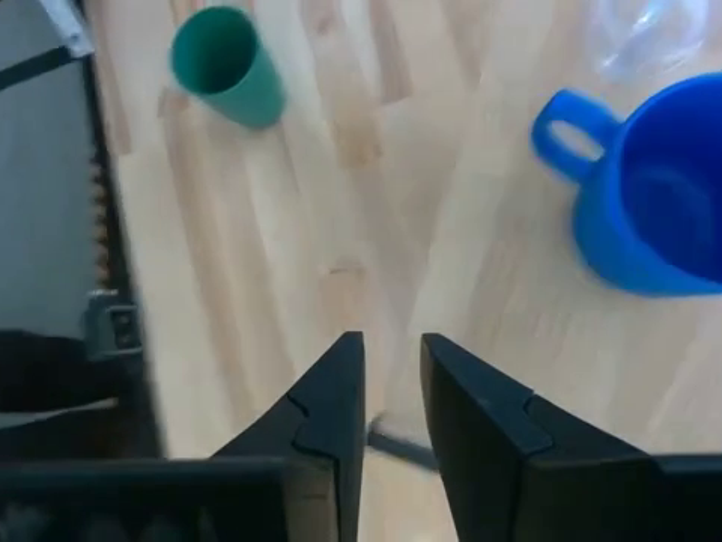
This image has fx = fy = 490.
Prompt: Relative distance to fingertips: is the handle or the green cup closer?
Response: If you compare the handle and the green cup, the one nearest the gripper jaws is the handle.

